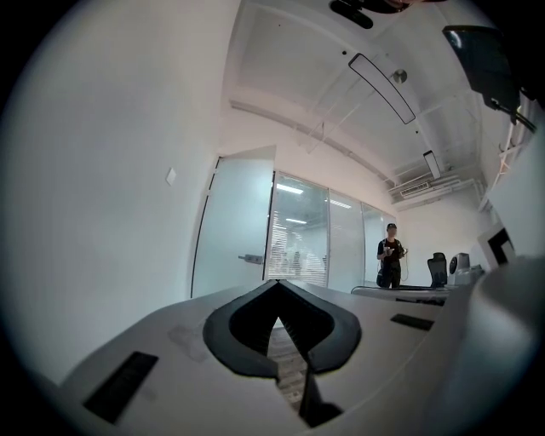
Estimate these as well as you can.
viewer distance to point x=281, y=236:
1.76 m
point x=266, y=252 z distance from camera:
1.63 m
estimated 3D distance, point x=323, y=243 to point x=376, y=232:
1.85 m
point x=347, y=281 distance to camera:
2.03 m
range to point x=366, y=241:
2.44 m
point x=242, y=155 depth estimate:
1.53 m
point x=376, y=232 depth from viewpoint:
2.67 m
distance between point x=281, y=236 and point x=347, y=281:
1.55 m
